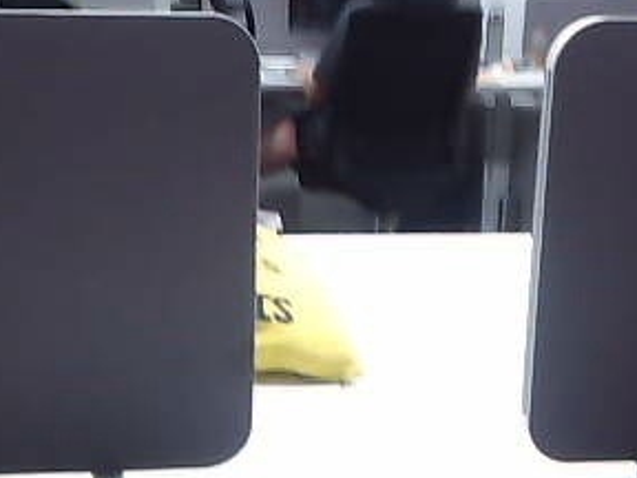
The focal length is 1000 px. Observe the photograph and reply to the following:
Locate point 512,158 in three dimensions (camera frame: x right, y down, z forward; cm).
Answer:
(78.8, -33.2, 417.1)

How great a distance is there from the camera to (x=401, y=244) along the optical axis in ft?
4.778

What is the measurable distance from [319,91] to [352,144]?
20.9 cm

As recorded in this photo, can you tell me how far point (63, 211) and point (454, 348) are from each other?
0.519 metres

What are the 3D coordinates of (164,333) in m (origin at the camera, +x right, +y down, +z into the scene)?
(-0.105, 0.064, 0.685)

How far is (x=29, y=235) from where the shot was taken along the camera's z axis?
0.653m

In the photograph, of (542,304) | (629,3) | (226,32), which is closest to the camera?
(226,32)

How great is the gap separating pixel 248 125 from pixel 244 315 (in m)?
0.132

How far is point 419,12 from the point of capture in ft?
10.251

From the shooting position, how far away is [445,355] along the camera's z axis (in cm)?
102.7

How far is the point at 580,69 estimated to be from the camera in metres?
0.681

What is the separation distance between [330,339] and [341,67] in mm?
2312

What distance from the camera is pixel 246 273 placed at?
2.239 ft

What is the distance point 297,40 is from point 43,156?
135.95 inches

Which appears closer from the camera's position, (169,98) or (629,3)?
(169,98)

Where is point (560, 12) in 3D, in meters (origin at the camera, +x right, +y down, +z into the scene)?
(0.984, -0.926, 4.156)

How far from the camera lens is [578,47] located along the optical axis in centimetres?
67.7

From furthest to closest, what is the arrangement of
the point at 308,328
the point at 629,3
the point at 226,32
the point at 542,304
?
the point at 629,3, the point at 308,328, the point at 542,304, the point at 226,32

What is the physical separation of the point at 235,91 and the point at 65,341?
20.6 cm

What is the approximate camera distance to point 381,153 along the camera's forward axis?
3283 millimetres

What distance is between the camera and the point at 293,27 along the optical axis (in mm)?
4007

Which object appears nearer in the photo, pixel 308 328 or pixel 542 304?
pixel 542 304

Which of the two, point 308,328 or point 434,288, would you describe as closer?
point 308,328
